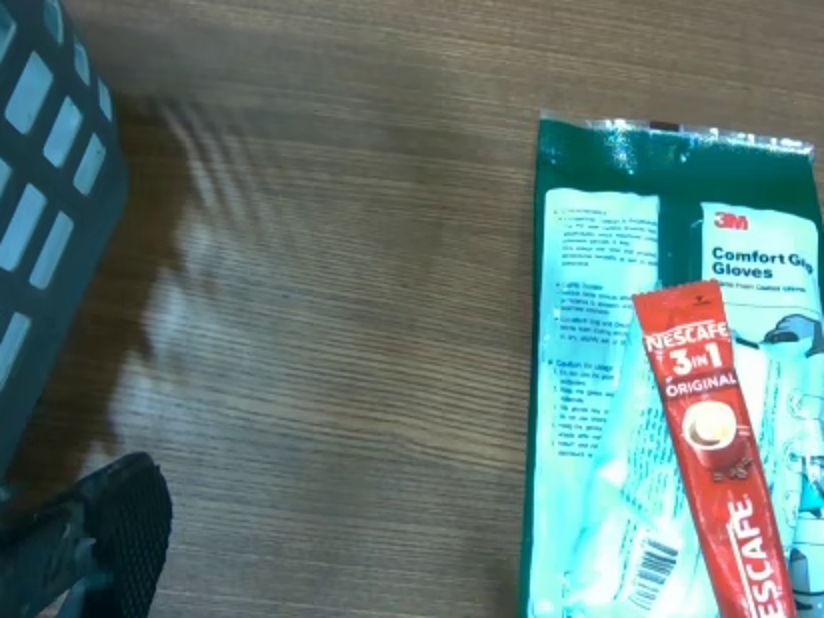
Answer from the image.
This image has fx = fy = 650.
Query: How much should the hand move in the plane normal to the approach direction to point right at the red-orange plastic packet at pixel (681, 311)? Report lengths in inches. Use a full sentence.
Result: The in-plane displacement from the gripper axis to the red-orange plastic packet at pixel (681, 311) amounts to 2.5 in right and 1.9 in down.
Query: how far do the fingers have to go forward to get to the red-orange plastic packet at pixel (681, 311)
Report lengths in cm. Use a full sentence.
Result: Along the tool axis, the red-orange plastic packet at pixel (681, 311) sits beyond the tool tip by 13.5 cm.
